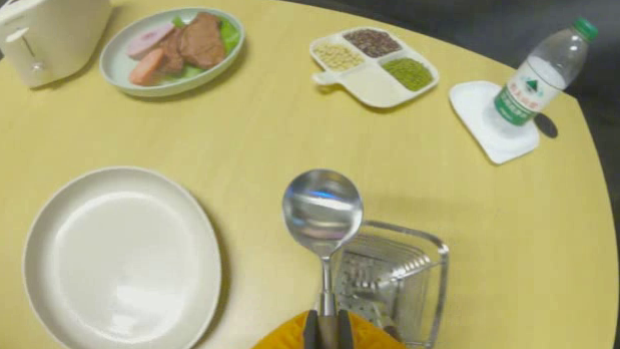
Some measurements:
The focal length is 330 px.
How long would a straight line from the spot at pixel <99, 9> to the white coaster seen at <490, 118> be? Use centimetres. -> Roughly 66.8 centimeters in a straight line.
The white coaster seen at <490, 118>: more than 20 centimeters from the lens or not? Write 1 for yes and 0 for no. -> 1
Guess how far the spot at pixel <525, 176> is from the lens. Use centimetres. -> Estimated at 37.8 centimeters.
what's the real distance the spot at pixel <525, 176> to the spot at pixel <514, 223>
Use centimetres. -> Just about 8.9 centimeters.
